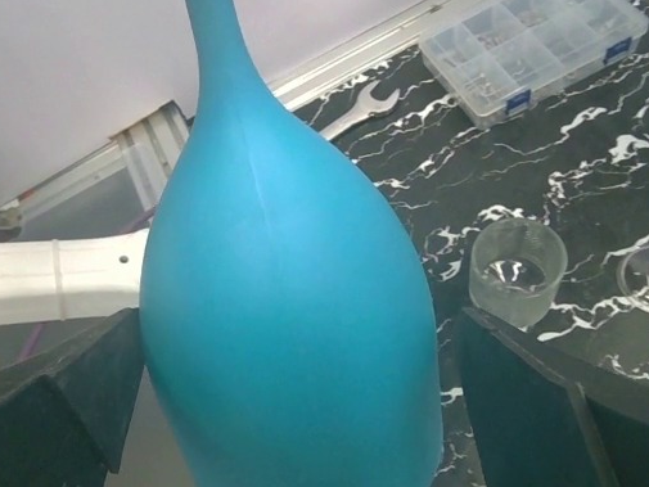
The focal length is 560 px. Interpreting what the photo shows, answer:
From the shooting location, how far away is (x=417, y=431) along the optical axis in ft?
0.452

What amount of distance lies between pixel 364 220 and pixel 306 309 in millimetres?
23

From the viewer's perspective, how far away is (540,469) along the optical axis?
9.7 cm

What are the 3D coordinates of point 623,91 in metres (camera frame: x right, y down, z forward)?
(0.317, -0.160, 0.596)

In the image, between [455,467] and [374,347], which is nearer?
[374,347]

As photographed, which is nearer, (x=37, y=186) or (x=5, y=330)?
(x=5, y=330)

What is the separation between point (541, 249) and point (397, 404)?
0.360 meters

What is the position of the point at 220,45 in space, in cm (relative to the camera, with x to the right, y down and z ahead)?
(-1.9, -3.7, 10.3)

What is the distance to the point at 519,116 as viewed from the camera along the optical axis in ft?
1.999

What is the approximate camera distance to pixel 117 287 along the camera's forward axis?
1.360ft

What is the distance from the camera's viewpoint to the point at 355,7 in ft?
2.421

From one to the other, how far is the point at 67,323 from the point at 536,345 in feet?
1.980

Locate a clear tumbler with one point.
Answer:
[517, 270]

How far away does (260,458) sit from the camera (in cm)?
12.3

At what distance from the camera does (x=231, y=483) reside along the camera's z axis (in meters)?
0.130

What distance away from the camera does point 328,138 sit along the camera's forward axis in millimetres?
643

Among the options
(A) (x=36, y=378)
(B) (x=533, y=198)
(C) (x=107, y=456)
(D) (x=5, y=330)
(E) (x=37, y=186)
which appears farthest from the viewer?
(E) (x=37, y=186)

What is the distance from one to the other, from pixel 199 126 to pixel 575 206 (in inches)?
20.15
